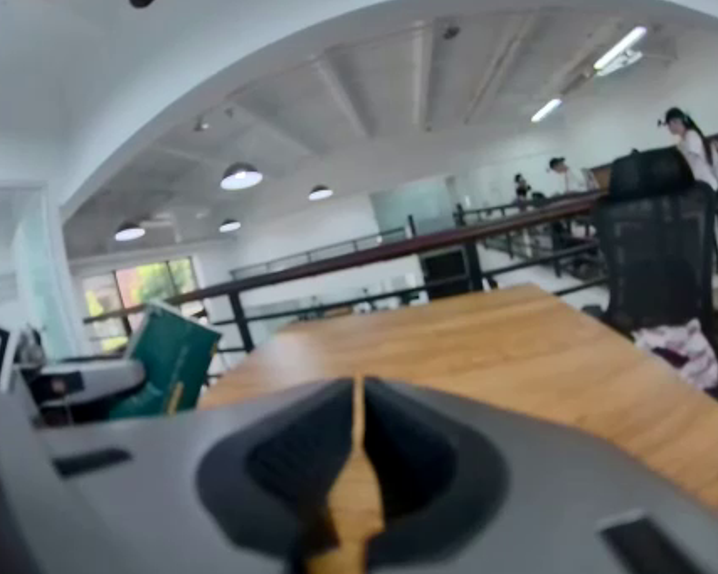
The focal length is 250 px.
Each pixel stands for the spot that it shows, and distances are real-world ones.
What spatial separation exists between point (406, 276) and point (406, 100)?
402.9 centimetres

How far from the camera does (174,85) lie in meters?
1.05

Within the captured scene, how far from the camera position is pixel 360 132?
5320mm

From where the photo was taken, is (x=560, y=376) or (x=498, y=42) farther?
(x=498, y=42)

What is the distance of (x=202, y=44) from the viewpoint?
0.97m

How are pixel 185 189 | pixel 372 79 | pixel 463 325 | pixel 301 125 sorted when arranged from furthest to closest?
pixel 185 189 → pixel 301 125 → pixel 372 79 → pixel 463 325

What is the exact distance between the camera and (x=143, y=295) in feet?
17.20

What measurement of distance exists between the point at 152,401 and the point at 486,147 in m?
6.96

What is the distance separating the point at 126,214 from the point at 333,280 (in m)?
5.34

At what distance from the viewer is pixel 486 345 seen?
0.55 metres

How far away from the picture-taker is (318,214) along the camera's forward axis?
6430mm

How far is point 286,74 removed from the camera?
2940mm

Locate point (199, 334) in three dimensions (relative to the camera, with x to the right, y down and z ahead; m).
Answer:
(-0.168, 0.053, 0.242)

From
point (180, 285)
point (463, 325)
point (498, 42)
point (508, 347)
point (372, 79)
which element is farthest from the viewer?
point (180, 285)

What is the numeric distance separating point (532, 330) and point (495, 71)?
5054mm

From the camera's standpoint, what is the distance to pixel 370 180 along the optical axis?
19.728 feet

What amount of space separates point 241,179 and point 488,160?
551.6 cm

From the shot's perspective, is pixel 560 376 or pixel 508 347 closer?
pixel 560 376

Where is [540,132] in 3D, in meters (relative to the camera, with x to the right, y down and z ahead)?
(4.382, -3.575, 4.605)

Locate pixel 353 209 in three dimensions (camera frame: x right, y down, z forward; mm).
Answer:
(-129, -1984, 6288)

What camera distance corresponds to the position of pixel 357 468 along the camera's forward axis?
327 millimetres

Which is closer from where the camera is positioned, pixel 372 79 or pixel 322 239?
pixel 372 79

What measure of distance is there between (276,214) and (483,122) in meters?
5.93
